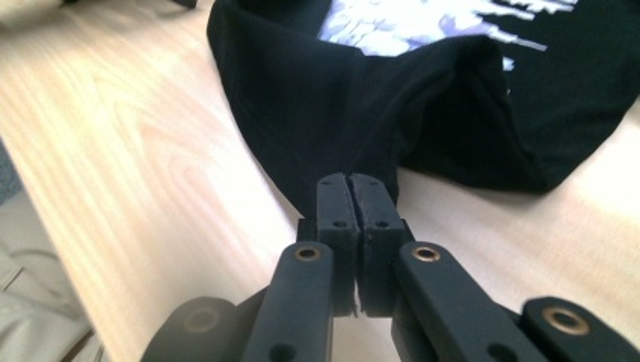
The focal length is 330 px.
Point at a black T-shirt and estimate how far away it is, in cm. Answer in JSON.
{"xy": [340, 110], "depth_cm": 17.1}
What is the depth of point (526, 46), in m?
0.21
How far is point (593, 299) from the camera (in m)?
0.12
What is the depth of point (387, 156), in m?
0.14
